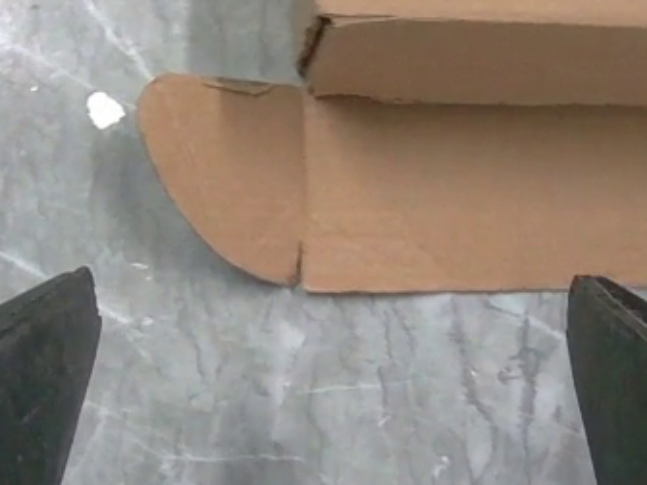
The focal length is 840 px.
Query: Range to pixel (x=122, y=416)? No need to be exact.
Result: 234 millimeters
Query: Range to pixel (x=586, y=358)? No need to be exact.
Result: 137 millimeters
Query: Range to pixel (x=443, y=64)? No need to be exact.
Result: 204 millimeters
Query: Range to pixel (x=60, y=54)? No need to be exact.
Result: 231 millimeters
